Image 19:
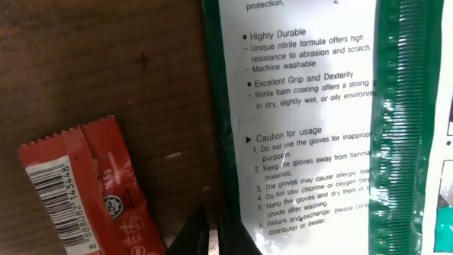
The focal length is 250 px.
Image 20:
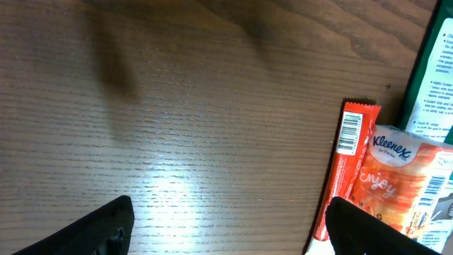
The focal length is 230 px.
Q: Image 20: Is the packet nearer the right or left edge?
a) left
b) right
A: b) right
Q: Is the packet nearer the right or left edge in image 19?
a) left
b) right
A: a) left
